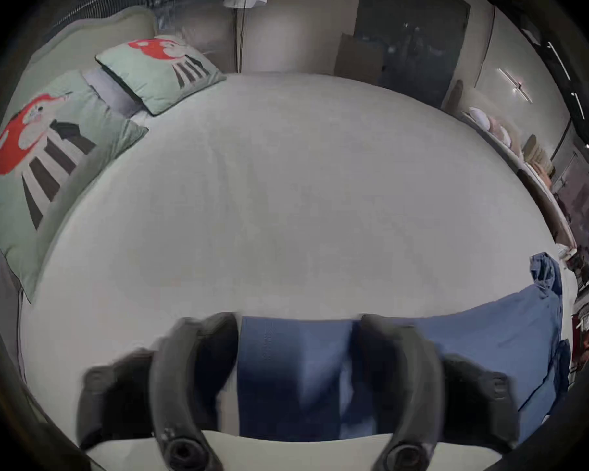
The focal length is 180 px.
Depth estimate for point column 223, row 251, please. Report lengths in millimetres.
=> ~141 millimeters
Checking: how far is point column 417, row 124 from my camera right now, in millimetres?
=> ~371 millimeters
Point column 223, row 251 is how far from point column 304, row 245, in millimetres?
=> ~65 millimeters
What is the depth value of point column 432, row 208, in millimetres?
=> ~184 millimeters
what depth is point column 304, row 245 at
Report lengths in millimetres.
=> ~148 millimeters
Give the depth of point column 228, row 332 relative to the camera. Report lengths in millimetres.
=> ~79 millimeters
